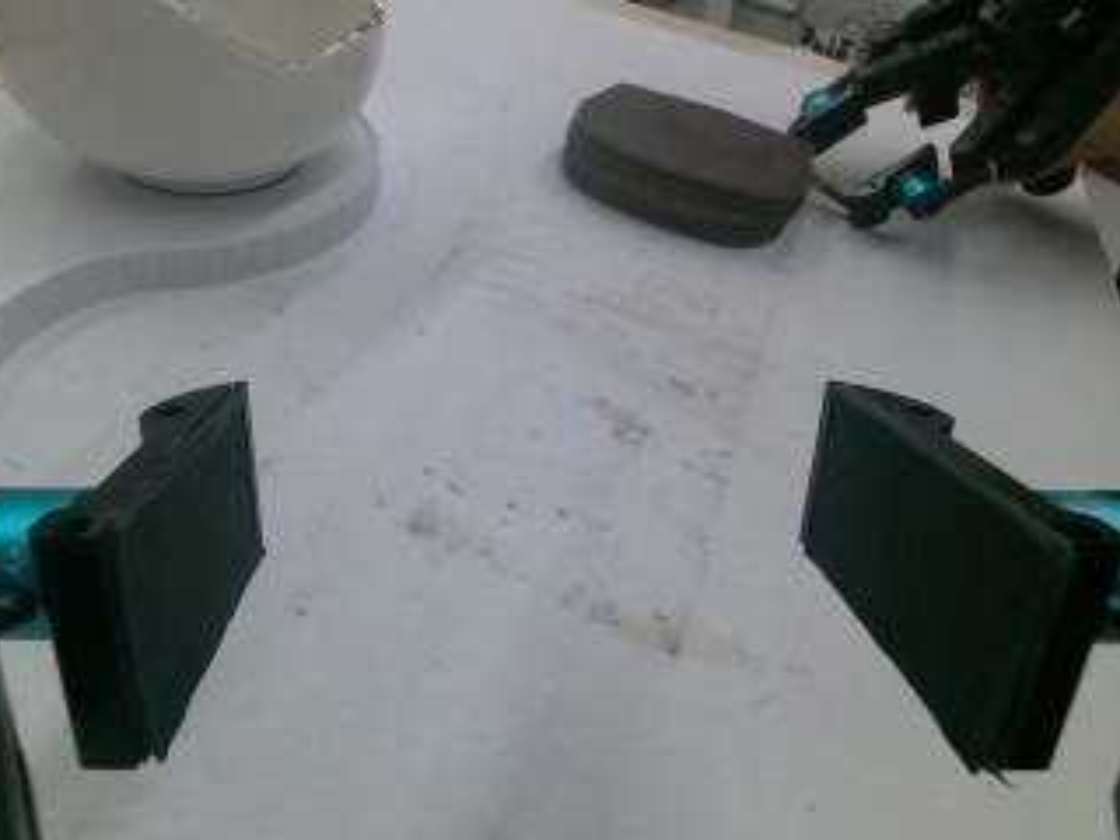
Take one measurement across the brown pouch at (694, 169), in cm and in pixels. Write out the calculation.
True size ~ 10.7 cm
Edge pixels: (568, 127), (801, 205)
Size in pixels = sqrt((801 - 568)**2 + (205 - 127)**2) = 246 px
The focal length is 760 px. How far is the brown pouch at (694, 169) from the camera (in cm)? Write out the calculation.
Depth = focal length * true size / size in pixels = 760 * 10.7 / 246 = 33.1 cm
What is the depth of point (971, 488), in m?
0.08
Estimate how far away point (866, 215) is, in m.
0.35
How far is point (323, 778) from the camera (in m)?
0.15
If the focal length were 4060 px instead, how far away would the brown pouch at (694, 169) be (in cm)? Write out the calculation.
Depth = focal length * true size / size in pixels = 4060 * 10.7 / 246 = 176.6 cm
